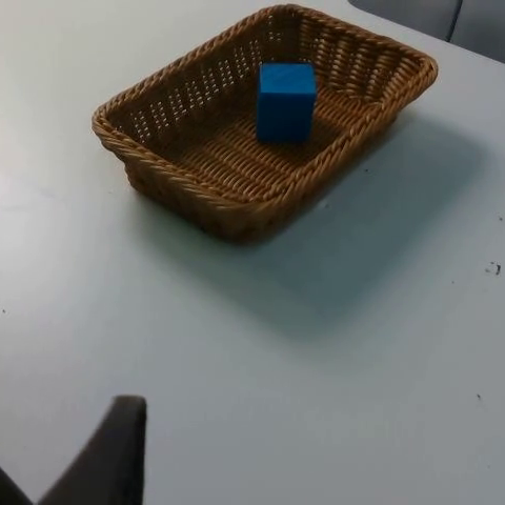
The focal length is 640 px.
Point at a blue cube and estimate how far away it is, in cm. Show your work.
Position in the image: (285, 102)
Edge pixels: (284, 141), (289, 63)
Apparent size = √((289 − 284)² + (141 − 63)²) = 78 px
Real size ≈ 7.3 cm
Depth = focal length × real size / apparent size = 640 × 7.3 / 78 = 59.9 cm
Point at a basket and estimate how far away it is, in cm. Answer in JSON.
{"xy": [180, 128], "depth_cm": 63.7}
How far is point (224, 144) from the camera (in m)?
0.628
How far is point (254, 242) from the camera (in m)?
0.549
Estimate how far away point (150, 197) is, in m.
0.587
